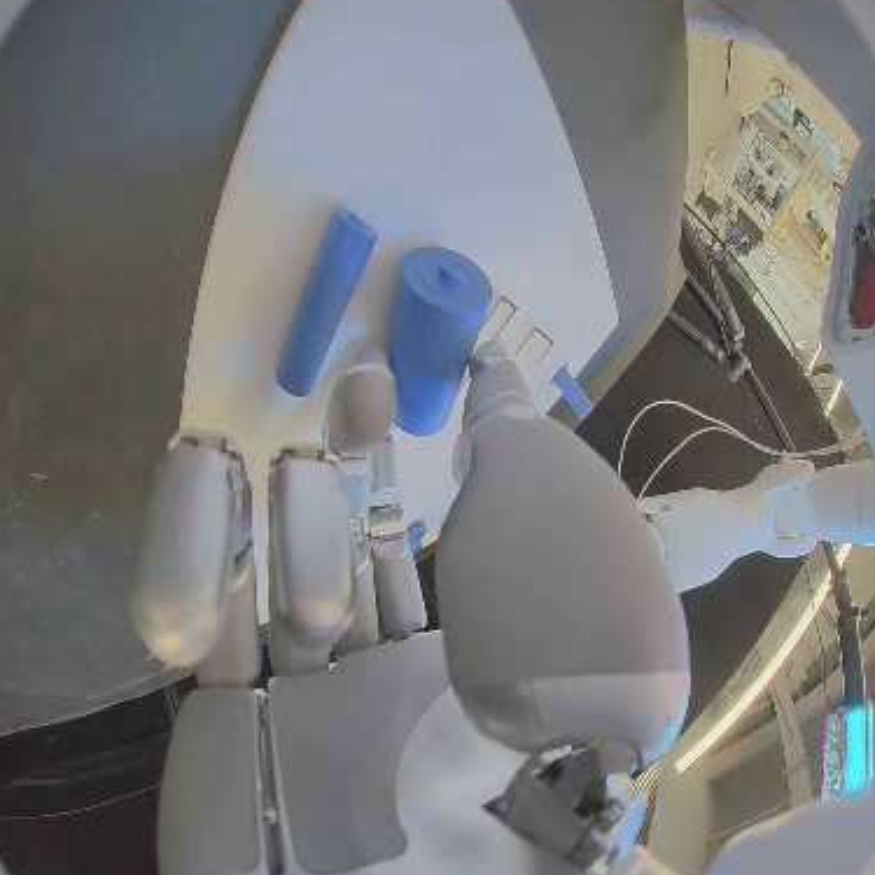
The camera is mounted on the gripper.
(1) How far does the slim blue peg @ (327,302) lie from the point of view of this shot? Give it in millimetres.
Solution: 83 mm
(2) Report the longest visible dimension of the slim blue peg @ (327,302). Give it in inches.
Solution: 1.9 in
